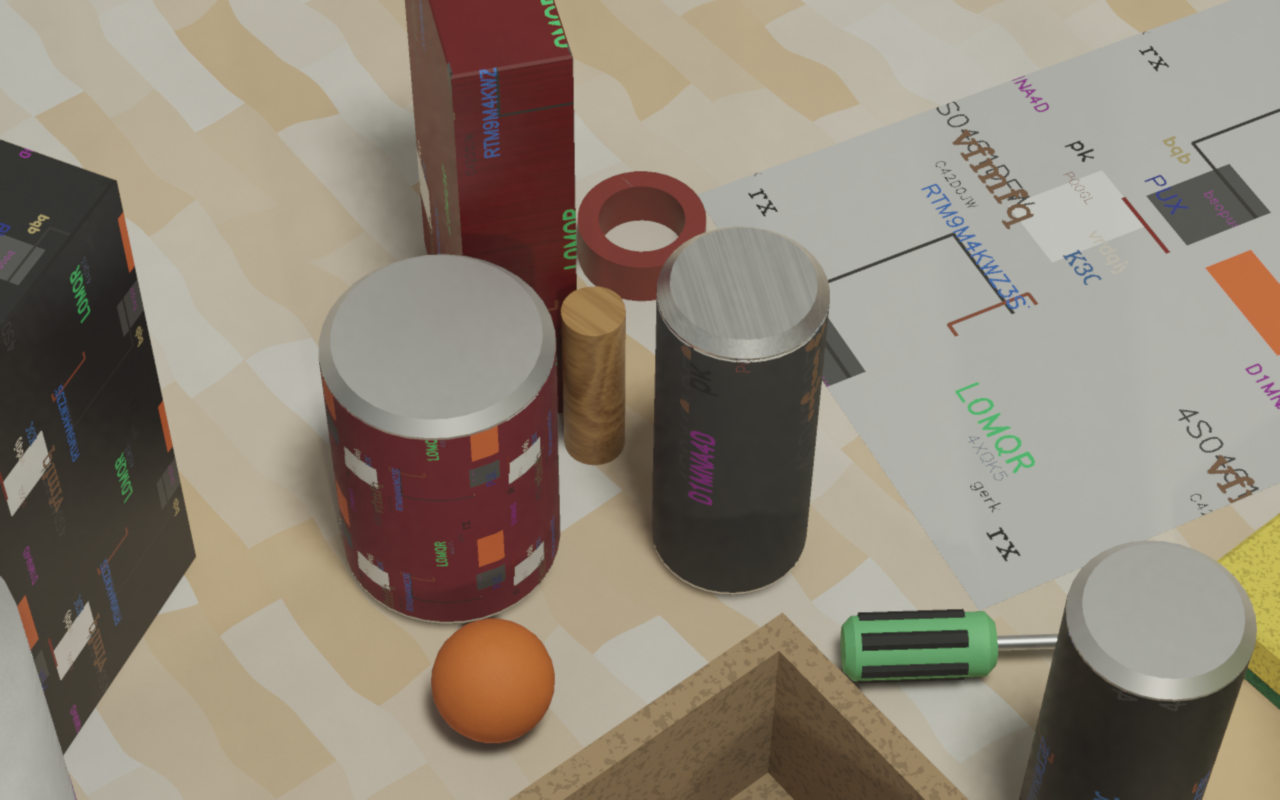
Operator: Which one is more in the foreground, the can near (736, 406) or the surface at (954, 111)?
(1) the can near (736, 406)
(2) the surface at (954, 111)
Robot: 1
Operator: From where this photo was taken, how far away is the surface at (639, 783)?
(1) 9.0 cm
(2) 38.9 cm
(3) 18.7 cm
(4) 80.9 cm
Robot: 4
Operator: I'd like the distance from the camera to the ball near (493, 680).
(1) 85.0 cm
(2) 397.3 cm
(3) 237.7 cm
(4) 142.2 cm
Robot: 1
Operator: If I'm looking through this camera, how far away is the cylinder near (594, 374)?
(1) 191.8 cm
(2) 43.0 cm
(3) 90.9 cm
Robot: 3
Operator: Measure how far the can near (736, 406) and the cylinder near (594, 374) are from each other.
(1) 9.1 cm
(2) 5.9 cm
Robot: 1
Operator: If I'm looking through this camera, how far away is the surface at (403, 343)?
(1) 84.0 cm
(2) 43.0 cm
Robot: 1
